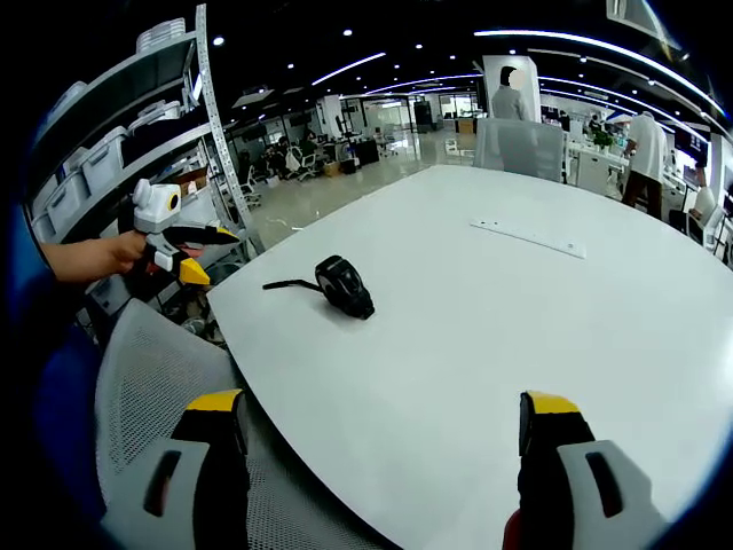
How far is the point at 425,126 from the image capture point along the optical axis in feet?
18.282

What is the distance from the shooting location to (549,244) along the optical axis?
445mm

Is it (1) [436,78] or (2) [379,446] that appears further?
(1) [436,78]

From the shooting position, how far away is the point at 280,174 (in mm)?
5430

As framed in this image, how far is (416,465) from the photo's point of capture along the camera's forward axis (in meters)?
0.196

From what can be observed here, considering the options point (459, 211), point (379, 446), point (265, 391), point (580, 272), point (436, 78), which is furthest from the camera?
point (436, 78)

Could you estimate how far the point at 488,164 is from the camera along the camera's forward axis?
1.009 metres

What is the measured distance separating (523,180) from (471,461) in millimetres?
997

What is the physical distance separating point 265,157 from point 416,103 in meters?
4.296

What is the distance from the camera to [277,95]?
480.8 cm

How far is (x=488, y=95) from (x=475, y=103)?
71.2 centimetres

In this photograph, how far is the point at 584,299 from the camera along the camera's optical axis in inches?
12.11

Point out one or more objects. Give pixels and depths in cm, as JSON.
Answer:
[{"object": "tape measure", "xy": [345, 287], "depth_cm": 35.9}]

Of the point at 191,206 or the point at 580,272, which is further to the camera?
the point at 191,206

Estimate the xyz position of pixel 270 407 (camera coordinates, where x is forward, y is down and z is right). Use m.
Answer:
(0.275, 0.170, -0.142)

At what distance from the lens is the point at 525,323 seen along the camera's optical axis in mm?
309

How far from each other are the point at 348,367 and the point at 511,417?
217 millimetres

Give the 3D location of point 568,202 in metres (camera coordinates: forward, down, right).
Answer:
(0.607, -0.270, 0.657)
